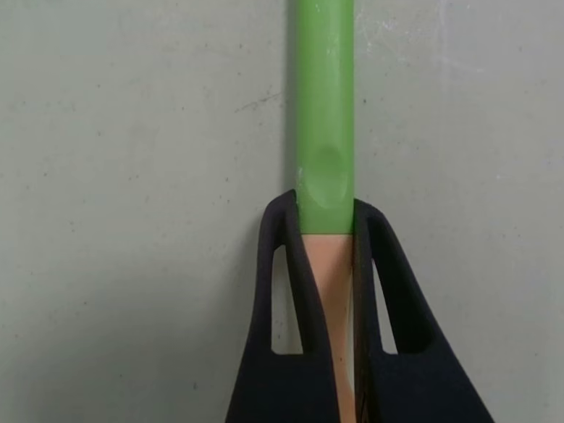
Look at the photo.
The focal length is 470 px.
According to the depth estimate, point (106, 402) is 13.3 cm from the camera.
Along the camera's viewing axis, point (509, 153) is 12.8 cm out.
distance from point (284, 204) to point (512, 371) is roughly 8.4 cm
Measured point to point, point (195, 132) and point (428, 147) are 6.4 cm apart.
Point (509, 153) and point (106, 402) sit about 13.4 cm from each other.
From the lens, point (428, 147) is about 12.7 cm away.
